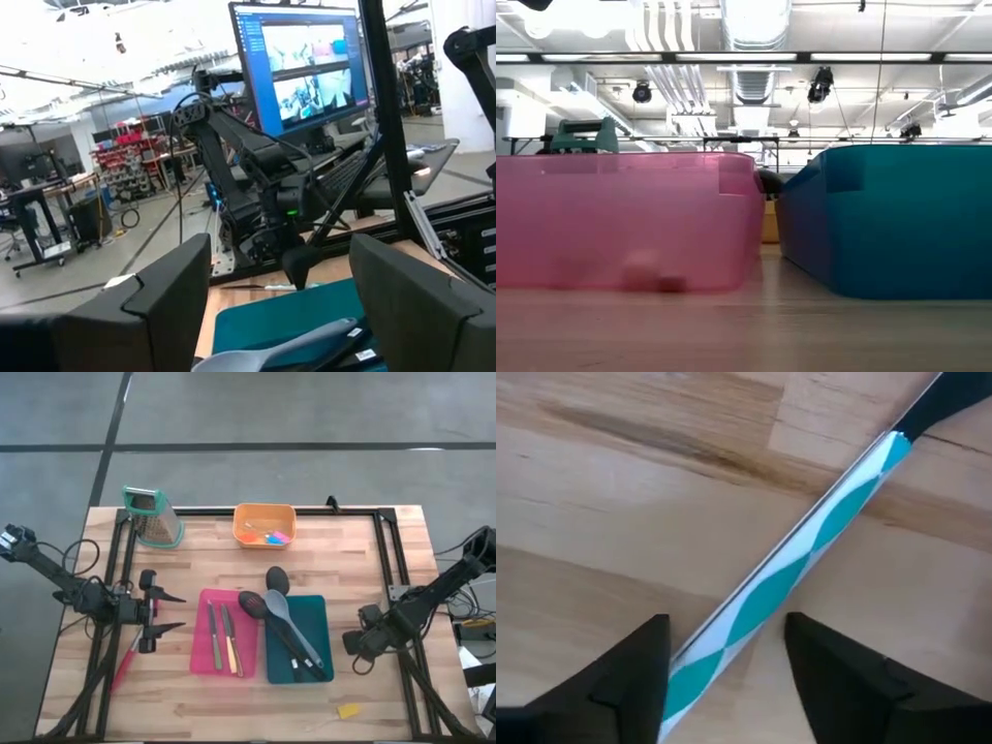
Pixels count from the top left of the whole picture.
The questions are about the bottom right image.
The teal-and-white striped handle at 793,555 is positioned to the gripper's right.
